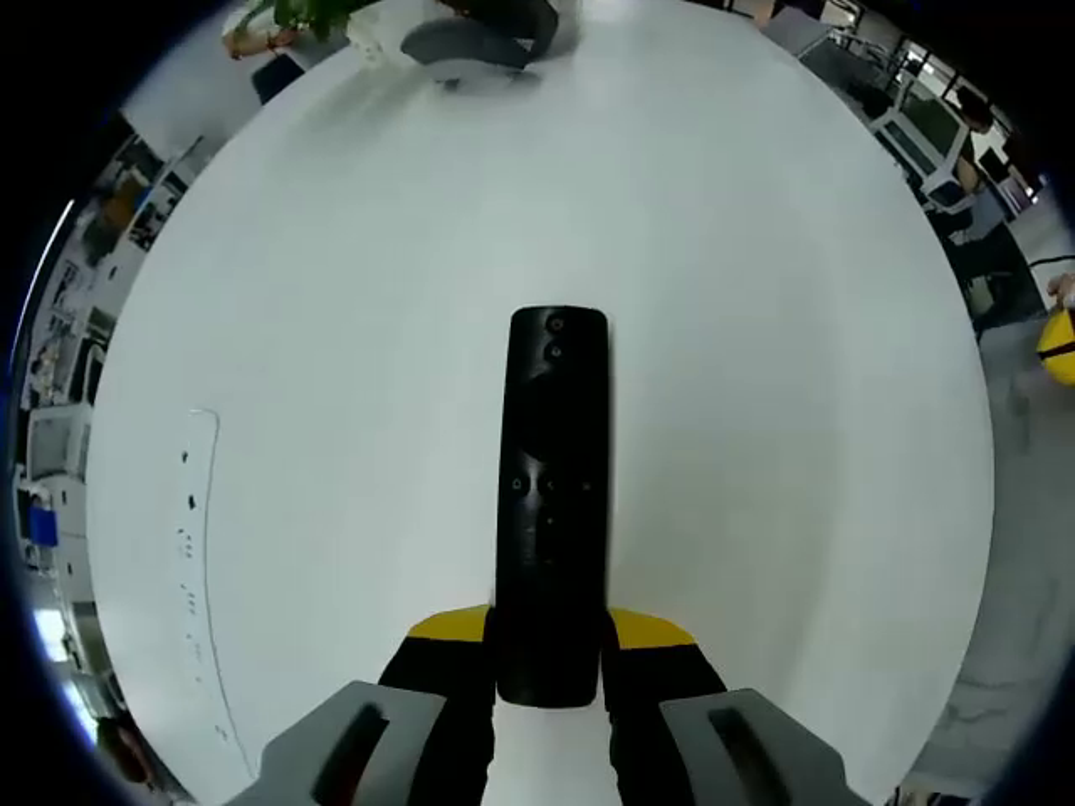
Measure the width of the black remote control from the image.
3.6 centimeters
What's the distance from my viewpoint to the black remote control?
11.6 centimeters
